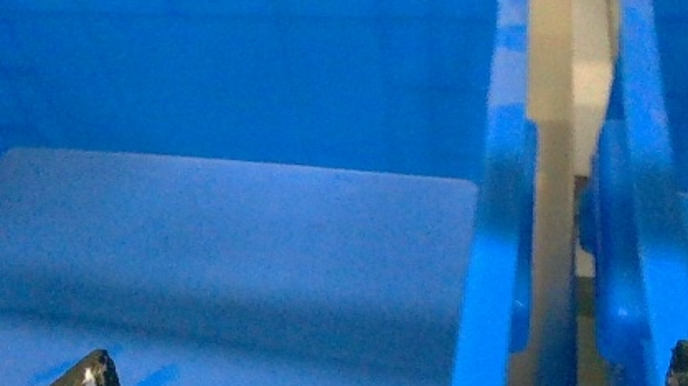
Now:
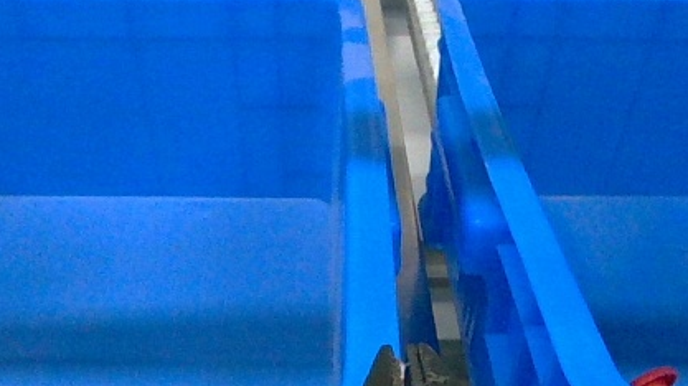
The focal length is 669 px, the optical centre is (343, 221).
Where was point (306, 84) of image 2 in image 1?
[459, 68]
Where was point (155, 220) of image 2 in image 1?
[300, 193]
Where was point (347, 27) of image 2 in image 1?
[504, 24]
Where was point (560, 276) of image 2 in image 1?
out of view
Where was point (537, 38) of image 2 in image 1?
out of view
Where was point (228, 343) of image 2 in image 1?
[358, 339]
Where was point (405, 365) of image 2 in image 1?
on the gripper
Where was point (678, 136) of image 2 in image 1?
out of view
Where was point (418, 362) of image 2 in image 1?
on the gripper
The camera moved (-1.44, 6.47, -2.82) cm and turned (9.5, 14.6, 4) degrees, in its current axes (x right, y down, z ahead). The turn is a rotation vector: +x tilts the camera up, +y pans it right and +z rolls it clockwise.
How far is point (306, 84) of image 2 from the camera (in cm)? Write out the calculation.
In image 1: (459, 68)
Lens distortion: small
Without the rotation = (459, 68) rotated by (-9.5, -14.6, -4) degrees = (280, 181)
Disparity in y = 181 - 84 = 97 px
Pixels from centre = 181 - 221 = -40 px
Depth = (focal length × move down - pixels from centre × move ahead) / disparity = (669 × 6.47 - (-40) × (-2.82)) / 97 = (4328.43 - 112.8) / 97 = 4215.63 / 97 = 43.5 cm
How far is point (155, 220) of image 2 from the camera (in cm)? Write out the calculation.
In image 1: (300, 193)
Lens distortion: small
Without the rotation = (300, 193) rotated by (-9.5, -14.6, -4) degrees = (123, 316)
Disparity in y = 316 - 220 = 96 px
Pixels from centre = 316 - 221 = 95 px
Depth = (focal length × move down - pixels from centre × move ahead) / disparity = (669 × 6.47 - 95 × (-2.82)) / 96 = (4328.43 - (-267.9)) / 96 = 4596.33 / 96 = 47.9 cm
